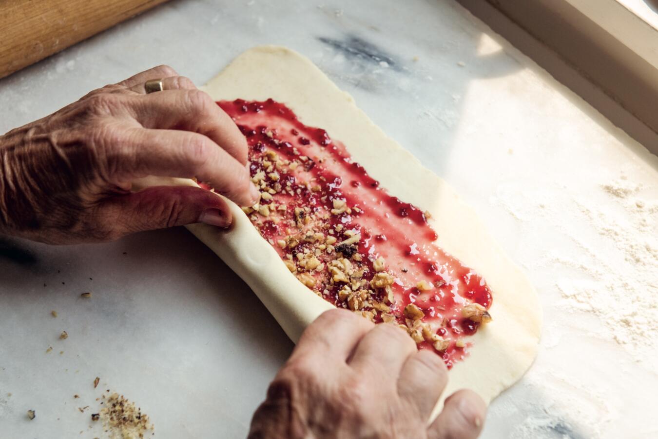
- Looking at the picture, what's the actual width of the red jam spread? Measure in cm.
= 9.4
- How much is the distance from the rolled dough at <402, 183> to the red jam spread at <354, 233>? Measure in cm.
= 5.4
